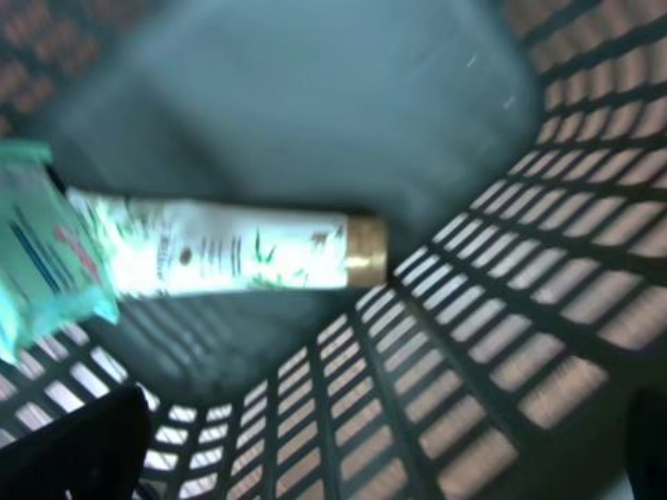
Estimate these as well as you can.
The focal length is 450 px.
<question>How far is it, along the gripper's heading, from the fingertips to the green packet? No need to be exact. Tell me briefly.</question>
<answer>Around 16 centimeters to go.</answer>
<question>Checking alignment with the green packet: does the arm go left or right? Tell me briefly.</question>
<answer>Going by the photo, left.</answer>
